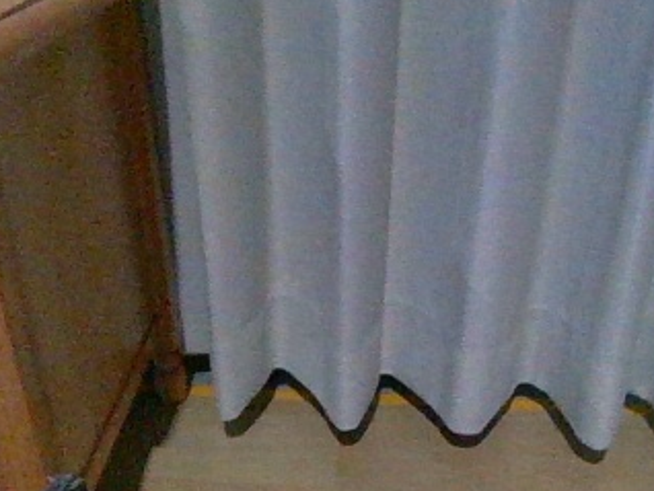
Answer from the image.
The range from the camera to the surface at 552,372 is 89 cm.
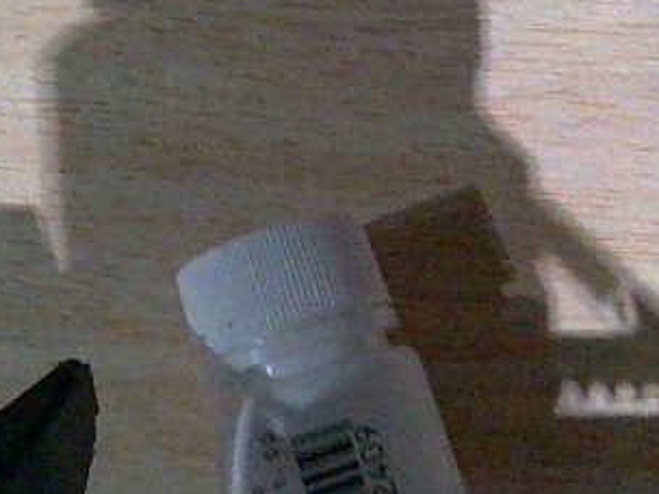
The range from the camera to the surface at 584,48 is 14 cm.
